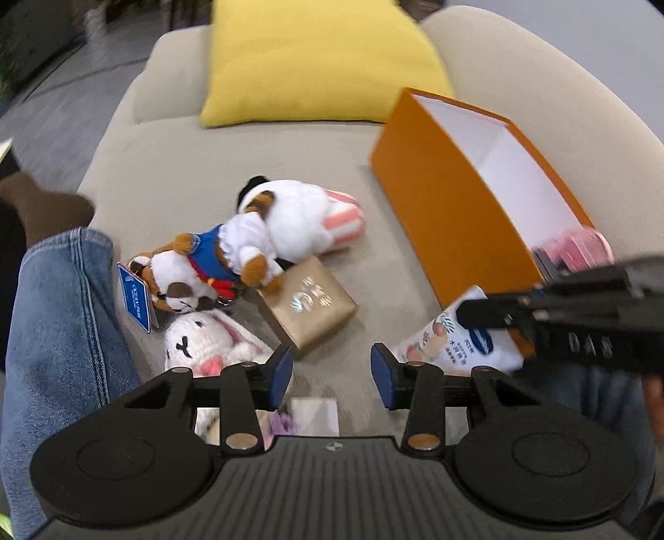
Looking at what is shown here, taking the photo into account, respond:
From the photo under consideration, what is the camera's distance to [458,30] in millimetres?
467

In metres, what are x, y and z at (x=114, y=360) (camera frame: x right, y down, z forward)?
(-0.164, 0.063, 0.185)

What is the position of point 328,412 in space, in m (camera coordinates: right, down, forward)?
(-0.003, 0.087, 0.186)

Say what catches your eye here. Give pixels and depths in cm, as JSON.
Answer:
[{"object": "white hand-cream tube", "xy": [454, 339], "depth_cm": 18.5}, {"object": "brown gift box", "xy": [309, 305], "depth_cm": 23.3}, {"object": "orange box", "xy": [456, 207], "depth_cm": 25.9}, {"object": "dog plush", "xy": [207, 266], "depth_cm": 20.3}, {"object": "crochet bunny", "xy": [203, 344], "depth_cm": 19.4}]

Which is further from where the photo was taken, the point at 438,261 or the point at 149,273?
the point at 438,261

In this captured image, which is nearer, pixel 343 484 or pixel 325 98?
pixel 343 484

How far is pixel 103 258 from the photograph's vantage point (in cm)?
24.9

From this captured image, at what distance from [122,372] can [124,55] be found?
2.479 meters

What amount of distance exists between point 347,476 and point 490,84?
603 millimetres

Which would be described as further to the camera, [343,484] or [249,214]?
[249,214]

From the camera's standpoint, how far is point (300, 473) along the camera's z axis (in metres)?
0.051

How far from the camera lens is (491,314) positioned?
0.155 meters

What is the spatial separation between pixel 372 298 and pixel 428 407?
22.3cm

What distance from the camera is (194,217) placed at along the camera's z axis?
0.312 metres

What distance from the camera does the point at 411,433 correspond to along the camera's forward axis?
0.203 feet

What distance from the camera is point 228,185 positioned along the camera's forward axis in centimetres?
34.1

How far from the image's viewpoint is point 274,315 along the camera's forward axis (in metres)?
0.226

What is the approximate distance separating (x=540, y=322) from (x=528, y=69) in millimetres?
501
